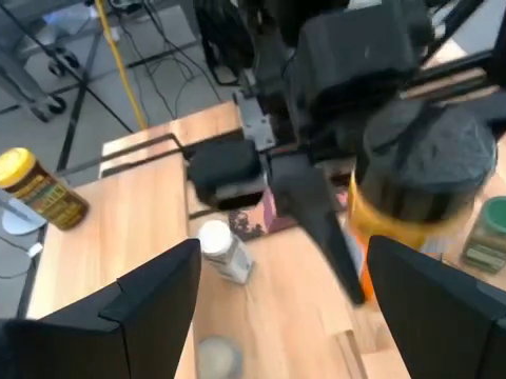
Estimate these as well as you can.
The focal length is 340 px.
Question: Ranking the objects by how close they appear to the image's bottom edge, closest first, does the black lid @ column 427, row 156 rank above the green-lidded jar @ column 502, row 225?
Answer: no

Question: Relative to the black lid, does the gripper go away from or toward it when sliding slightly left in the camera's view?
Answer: away from

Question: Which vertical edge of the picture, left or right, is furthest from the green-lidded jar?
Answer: left

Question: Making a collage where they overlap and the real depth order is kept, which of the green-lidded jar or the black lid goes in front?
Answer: the black lid

